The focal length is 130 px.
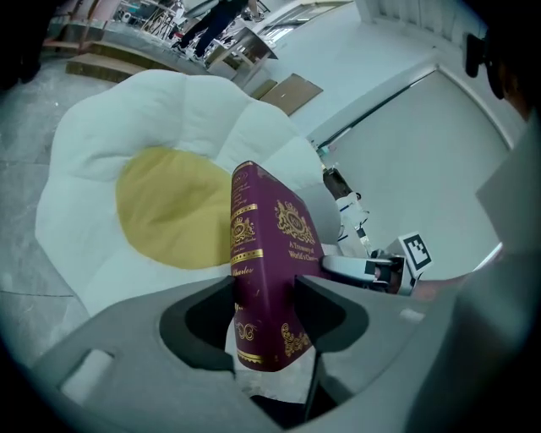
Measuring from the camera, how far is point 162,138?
24.9 centimetres

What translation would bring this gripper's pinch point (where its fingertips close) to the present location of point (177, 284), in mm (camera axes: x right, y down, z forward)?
(-154, 57, 50)

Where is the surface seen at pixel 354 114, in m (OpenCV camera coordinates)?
(0.810, -0.962, 0.908)

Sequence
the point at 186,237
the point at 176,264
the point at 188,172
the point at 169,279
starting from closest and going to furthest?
the point at 169,279 < the point at 176,264 < the point at 186,237 < the point at 188,172

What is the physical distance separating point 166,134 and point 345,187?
46.76 inches

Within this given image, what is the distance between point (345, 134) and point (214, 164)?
131.6 centimetres

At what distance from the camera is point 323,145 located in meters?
1.152

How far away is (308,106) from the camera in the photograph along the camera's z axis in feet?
3.394

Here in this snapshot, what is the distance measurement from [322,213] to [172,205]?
0.462m

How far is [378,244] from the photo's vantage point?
0.837 metres

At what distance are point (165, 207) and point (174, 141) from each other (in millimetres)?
230

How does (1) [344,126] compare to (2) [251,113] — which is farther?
(1) [344,126]

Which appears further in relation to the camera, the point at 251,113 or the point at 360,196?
the point at 360,196

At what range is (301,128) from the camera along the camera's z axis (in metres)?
1.071

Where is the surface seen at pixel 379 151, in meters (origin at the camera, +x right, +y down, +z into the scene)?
(0.965, -0.557, 0.863)

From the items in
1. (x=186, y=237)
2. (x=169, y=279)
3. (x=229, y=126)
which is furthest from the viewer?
(x=229, y=126)

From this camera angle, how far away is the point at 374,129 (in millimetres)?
875

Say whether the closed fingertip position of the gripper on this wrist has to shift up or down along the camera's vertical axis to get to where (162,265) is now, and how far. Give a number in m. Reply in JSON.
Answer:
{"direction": "down", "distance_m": 0.031}

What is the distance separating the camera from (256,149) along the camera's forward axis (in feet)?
1.526

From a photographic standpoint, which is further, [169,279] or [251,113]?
[251,113]

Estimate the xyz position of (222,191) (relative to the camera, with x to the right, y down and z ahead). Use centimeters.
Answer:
(-13.5, -6.5, 34.8)

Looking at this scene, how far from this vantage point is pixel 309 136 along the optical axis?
1.041 metres

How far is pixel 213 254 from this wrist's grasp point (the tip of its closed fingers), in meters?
0.176

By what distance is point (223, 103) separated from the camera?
35.9cm

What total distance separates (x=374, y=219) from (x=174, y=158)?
4.164 ft

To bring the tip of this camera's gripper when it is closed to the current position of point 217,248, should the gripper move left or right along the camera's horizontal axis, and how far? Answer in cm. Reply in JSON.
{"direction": "left", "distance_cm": 11.7}

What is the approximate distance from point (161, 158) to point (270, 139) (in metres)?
0.393
